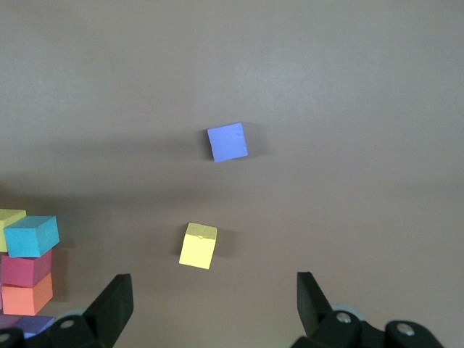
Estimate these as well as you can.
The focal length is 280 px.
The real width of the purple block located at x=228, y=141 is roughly 6 cm.
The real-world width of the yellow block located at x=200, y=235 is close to 6 cm.
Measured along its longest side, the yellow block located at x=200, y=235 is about 8 cm.
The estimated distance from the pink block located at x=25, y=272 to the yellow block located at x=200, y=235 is 34 cm.
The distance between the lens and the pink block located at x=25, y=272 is 53 cm.
